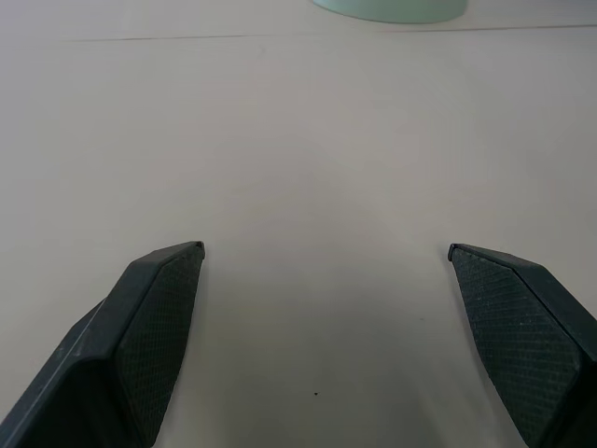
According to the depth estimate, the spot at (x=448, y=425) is 8 cm from the camera.
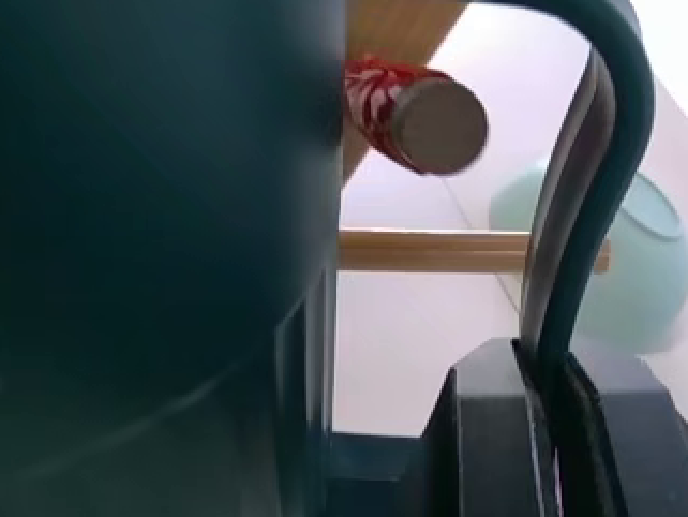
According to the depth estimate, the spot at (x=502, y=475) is 7 cm from the camera.
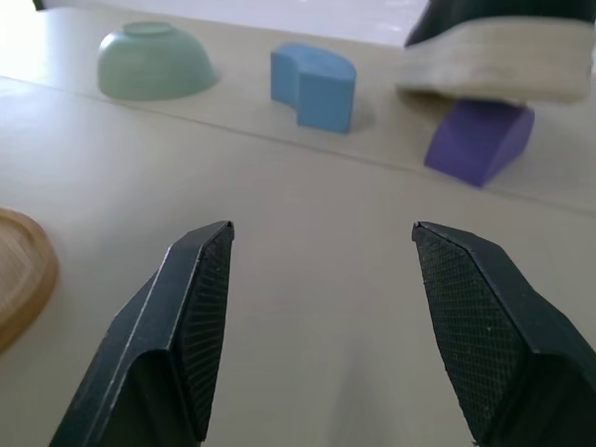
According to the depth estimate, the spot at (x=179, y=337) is 6 cm from the camera.
